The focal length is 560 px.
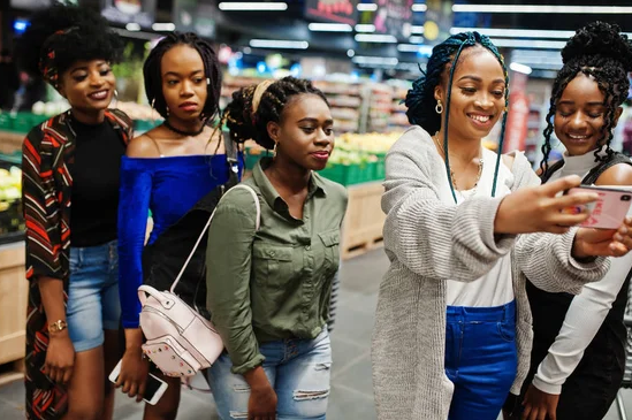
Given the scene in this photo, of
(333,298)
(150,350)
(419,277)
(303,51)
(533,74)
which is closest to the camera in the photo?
(419,277)

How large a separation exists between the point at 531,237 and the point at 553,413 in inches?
23.3

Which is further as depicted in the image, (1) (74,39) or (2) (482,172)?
(1) (74,39)

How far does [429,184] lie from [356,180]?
5.26 metres

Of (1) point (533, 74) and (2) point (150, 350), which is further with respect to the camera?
(1) point (533, 74)

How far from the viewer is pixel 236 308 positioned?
5.17ft

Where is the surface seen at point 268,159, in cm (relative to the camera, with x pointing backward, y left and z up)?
(-181, 15, 17)

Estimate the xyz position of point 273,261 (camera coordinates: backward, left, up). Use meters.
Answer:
(-1.61, 0.12, -0.15)

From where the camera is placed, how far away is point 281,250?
1.62 m

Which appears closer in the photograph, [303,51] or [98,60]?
[98,60]

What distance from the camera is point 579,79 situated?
1564mm

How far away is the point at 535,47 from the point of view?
67.2 ft

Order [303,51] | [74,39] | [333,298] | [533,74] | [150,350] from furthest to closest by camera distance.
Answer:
[533,74], [303,51], [333,298], [74,39], [150,350]

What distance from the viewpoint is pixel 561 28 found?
1639 cm

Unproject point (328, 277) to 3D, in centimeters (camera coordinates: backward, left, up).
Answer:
(-178, -4, -22)

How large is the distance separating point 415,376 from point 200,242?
84cm

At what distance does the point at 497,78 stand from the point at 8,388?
10.1 feet

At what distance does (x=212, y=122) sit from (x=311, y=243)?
2.48ft

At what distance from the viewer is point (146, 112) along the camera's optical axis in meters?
9.62

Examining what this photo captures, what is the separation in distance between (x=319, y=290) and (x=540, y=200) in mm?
948

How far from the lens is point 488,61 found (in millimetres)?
1321

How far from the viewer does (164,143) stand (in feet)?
6.17

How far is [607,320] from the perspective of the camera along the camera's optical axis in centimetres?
161
